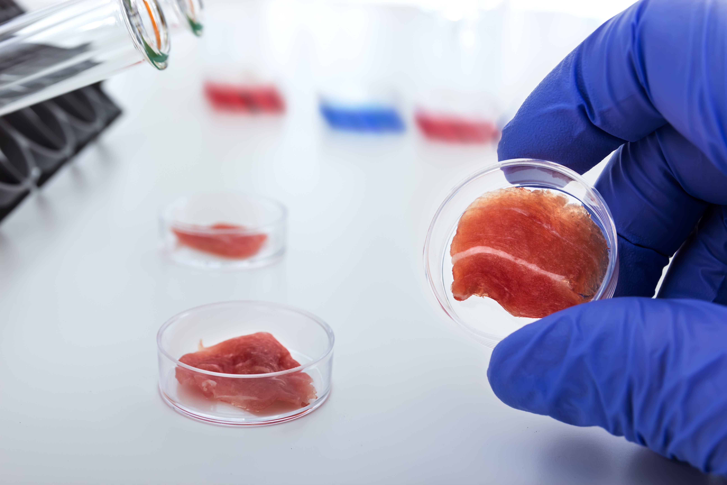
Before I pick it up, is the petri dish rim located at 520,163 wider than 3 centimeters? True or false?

True

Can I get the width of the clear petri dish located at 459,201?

The estimated width of the clear petri dish located at 459,201 is 5.4 centimeters.

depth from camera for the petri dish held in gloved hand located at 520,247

From the lens, the petri dish held in gloved hand located at 520,247 is about 25.5 centimeters away.

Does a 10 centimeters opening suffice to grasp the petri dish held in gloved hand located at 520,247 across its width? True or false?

True

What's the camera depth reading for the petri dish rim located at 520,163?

Measured from the camera, the petri dish rim located at 520,163 is 25.9 centimeters away.

